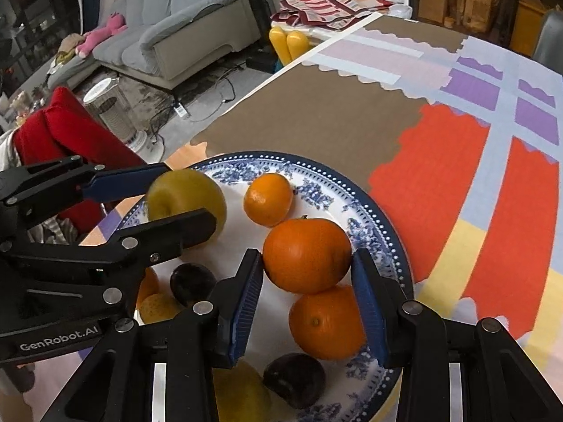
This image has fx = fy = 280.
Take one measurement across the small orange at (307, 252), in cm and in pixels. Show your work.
Physical span ≈ 3.4 cm
Endpoints: (307, 218), (307, 293)
Apparent span = 293 - 218 = 75 px
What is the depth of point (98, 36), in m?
2.33
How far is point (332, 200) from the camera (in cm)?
18.2
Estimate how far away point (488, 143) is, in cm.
21.2
